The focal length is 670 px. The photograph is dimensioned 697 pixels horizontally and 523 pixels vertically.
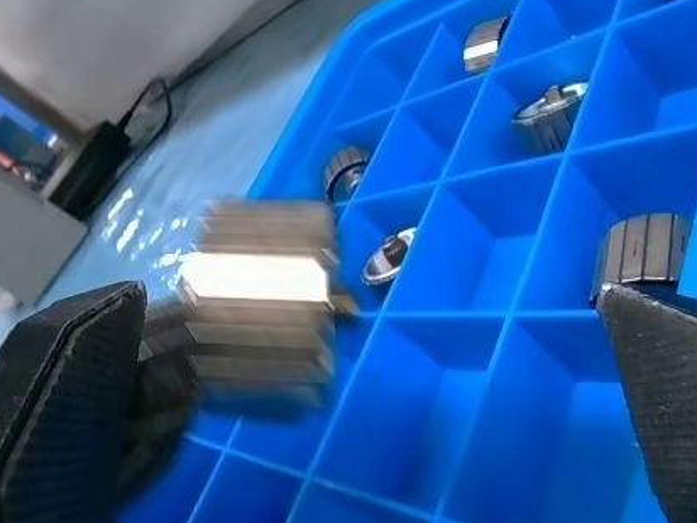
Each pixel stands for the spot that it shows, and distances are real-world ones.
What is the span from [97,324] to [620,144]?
0.523 ft

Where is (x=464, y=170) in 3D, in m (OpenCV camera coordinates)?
(0.042, -0.033, 0.245)

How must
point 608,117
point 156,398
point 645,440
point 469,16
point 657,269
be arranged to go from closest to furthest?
point 645,440, point 156,398, point 657,269, point 608,117, point 469,16

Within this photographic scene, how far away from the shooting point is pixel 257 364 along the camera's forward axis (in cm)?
11.2

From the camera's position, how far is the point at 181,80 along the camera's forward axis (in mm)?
956

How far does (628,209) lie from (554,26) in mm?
113

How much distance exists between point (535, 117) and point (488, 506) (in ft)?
0.44

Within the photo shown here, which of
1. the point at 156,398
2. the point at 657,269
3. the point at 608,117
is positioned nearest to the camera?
the point at 156,398

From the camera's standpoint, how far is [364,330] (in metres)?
0.24

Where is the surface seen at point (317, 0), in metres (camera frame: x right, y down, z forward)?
(-0.032, -0.266, 0.674)

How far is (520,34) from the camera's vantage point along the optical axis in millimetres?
272

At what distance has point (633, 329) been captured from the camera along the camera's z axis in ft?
0.33

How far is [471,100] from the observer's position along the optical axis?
0.28m

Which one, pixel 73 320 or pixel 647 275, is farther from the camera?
pixel 647 275

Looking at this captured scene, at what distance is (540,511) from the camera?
17.3 centimetres

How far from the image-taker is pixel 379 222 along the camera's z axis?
27.6 cm

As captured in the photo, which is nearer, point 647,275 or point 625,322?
point 625,322

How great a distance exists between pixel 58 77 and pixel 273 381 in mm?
1059

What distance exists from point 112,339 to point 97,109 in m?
1.09

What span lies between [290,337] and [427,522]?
3.39 inches

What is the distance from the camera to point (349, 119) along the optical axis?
13.56 inches

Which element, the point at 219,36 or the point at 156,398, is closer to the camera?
the point at 156,398

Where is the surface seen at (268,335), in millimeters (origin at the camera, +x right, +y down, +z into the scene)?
(-13, 12, 111)
